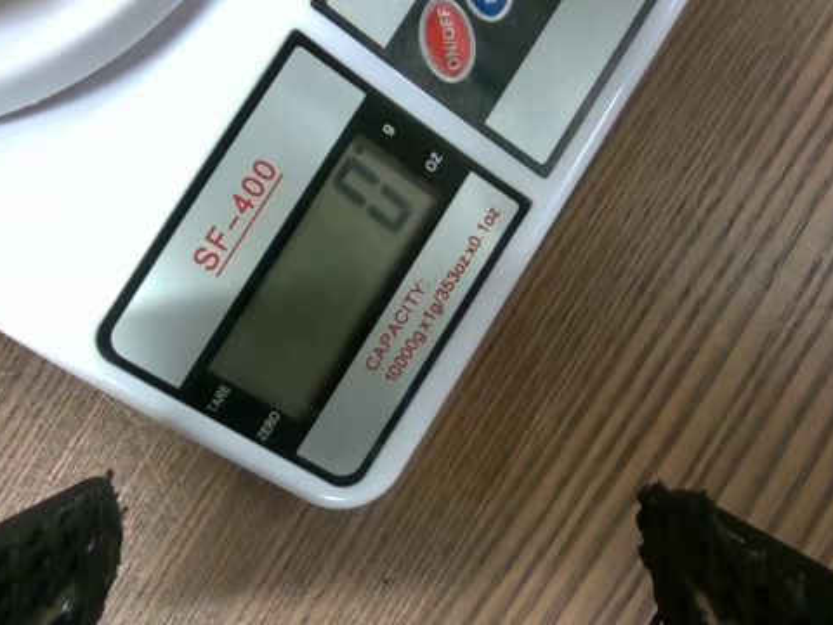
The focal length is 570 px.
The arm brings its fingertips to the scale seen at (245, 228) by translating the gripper 2.6 centimetres left, 4.1 centimetres up and 2.8 centimetres forward.
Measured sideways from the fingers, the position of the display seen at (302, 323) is 1.7 centimetres left.
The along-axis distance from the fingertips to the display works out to 2.3 centimetres.
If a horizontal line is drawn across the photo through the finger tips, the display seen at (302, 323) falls above it.
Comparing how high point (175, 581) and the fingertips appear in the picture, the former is lower.
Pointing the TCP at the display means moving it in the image up.
